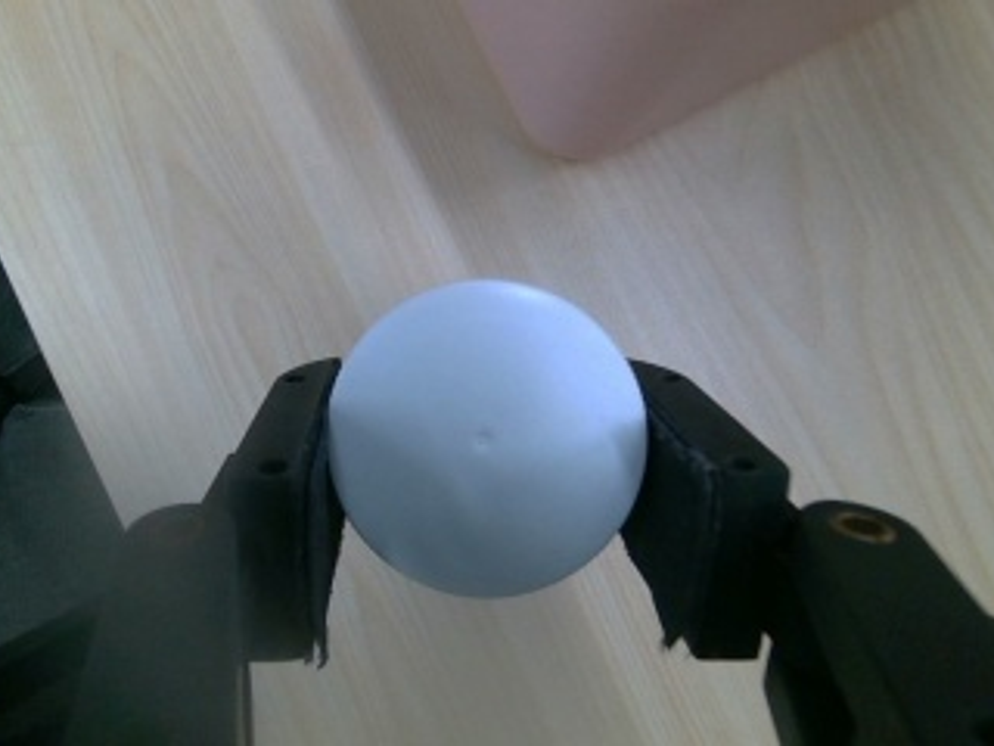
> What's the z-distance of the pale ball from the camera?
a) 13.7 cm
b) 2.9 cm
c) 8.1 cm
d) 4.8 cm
c
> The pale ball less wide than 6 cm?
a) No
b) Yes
b
